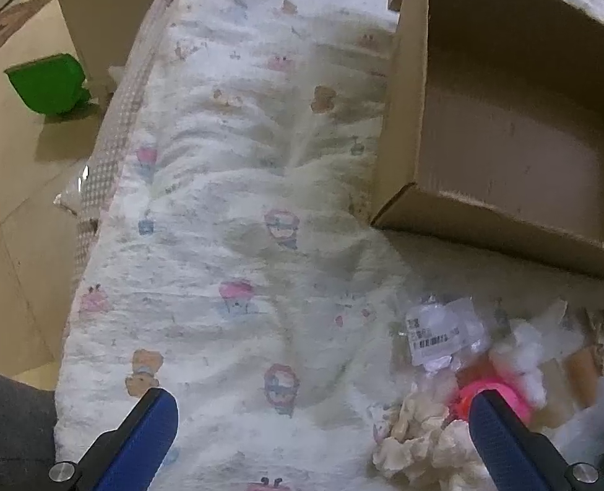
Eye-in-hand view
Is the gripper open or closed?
The gripper is open.
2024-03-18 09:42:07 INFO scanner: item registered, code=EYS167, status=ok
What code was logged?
The logged code was EYS167.
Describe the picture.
A gripper's two blue fingers reach over a pale, cartoon-patterned padded cloth with an open cardboard box and a pile of small items on the right, including something bright pink and clear plastic with a white label.
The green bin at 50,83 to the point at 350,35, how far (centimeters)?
roughly 91.3 centimeters
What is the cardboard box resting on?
The patterned padded cloth.
